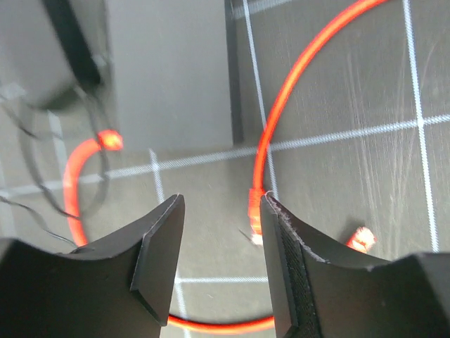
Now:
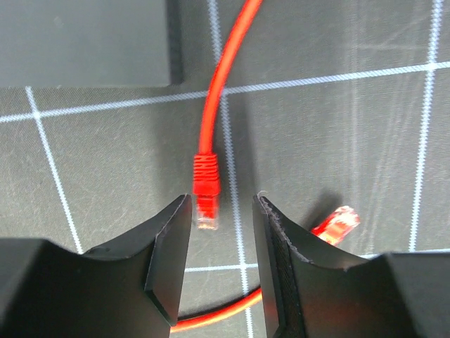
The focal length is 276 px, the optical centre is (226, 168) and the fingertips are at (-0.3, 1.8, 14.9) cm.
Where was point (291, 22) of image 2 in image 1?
[311, 101]
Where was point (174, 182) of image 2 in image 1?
[236, 210]
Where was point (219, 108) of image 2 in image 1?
[267, 158]
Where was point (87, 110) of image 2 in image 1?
[186, 164]
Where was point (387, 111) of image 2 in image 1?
[391, 156]
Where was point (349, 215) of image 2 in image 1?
[369, 236]
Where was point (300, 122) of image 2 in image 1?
[324, 166]
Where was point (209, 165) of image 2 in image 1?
[258, 196]
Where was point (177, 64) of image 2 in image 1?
[237, 126]
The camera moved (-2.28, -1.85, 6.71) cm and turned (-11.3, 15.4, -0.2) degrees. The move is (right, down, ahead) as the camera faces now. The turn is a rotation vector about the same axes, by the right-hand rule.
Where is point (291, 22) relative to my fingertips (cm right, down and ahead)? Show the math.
Match in image 1: (311, 101)
Lens distortion: small
Without the rotation = (311, 101) rotated by (11.3, -15.4, 0.2) degrees = (237, 44)
Parallax in x = 237 - 291 = -54 px
Pixels from centre = 237 - 226 = 11 px
Depth = (focal length * move right - pixels from centre * move ahead) / parallax = (276 * (-2.28) - 11 * 6.71) / (-54) = (-629.28 - 73.81) / (-54) = -703.09 / (-54) = 13.0 cm
Right of the camera = (x - centre x) * depth / focal length = (291 - 226) * 13.0 / 276 = 3.1 cm
Down from the camera = (y - centre y) * depth / focal length = (22 - 168) * 13.0 / 276 = -6.9 cm
From the fingertips = (right, down, depth) - fingertips = (3.1, -6.9, 13.0) - (-0.3, 1.8, 14.9) = (3.4, -8.7, -1.9) cm
Would the fingertips close on that exact spot? no
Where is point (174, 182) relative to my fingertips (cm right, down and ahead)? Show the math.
Match in image 1: (236, 210)
Lens distortion: small
Without the rotation = (236, 210) rotated by (11.3, -15.4, 0.2) degrees = (161, 155)
Parallax in y = 155 - 182 = -27 px
Pixels from centre = 155 - 168 = -13 px
Depth = (focal length * move down - pixels from centre * move ahead) / parallax = (276 * (-1.85) - (-13) * 6.71) / (-27) = (-510.6 - (-87.23)) / (-27) = -423.37 / (-27) = 15.7 cm
Right of the camera = (x - centre x) * depth / focal length = (174 - 226) * 15.7 / 276 = -3.0 cm
Down from the camera = (y - centre y) * depth / focal length = (182 - 168) * 15.7 / 276 = 0.8 cm
From the fingertips = (right, down, depth) - fingertips = (-3.0, 0.8, 15.7) - (-0.3, 1.8, 14.9) = (-2.7, -1.0, 0.8) cm
Would the fingertips close on that exact spot? maybe
